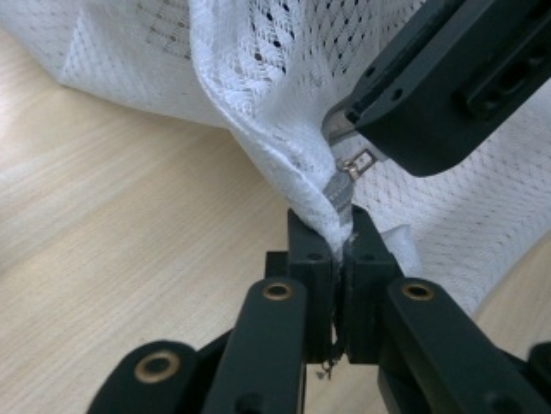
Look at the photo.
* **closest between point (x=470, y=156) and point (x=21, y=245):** point (x=21, y=245)
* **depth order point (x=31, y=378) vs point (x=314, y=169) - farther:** point (x=31, y=378)
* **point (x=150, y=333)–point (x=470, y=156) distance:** 16.7 centimeters
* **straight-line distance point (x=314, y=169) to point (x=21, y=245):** 13.1 centimeters
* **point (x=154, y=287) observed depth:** 14.9 centimeters
